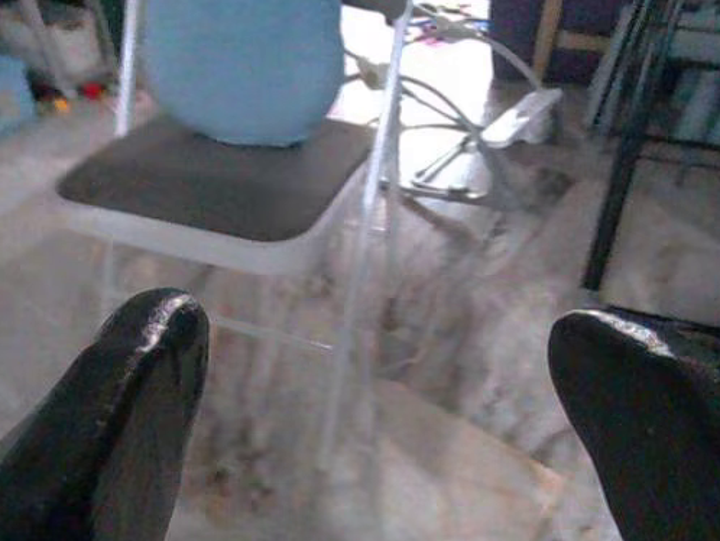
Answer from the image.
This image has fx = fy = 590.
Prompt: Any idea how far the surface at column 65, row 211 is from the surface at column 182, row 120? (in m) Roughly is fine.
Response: Estimated: 0.21 m.

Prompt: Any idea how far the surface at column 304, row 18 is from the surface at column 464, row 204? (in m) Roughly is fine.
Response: Estimated: 0.75 m.

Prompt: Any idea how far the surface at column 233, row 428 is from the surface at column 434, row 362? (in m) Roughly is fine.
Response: Estimated: 0.36 m.

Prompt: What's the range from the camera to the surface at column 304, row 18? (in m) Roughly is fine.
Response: 0.72 m, roughly.

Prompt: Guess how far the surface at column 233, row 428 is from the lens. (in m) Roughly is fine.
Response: 0.90 m from the camera.

